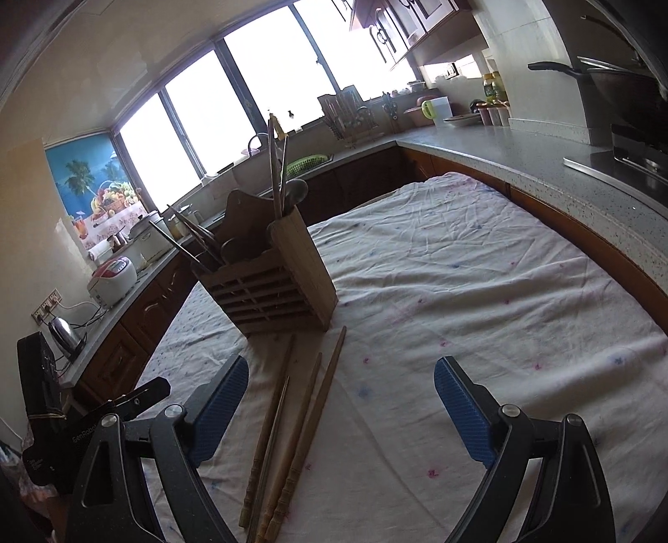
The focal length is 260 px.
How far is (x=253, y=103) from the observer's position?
1.547m

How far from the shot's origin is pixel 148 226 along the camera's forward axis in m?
1.302

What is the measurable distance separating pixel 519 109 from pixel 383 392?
0.886 m

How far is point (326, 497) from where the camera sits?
14.3cm

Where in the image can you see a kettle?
(65,334)

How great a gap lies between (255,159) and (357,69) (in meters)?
1.050

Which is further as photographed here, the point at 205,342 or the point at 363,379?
the point at 205,342

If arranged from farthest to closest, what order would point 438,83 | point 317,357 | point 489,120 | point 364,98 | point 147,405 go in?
1. point 364,98
2. point 438,83
3. point 489,120
4. point 317,357
5. point 147,405

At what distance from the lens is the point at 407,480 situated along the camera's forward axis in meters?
0.135

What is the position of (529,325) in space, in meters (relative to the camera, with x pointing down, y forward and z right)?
(0.035, 0.185, 0.172)

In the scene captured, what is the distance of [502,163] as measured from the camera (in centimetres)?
37.0

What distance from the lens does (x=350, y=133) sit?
55.60 inches

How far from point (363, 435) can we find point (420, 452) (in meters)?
0.049

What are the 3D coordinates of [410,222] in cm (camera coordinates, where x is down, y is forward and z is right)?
(-11.3, 43.3, 12.6)

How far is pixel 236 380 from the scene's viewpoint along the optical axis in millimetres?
99

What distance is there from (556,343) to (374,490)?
0.617 ft

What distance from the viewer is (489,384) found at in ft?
0.540

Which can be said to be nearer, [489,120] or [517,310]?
[517,310]
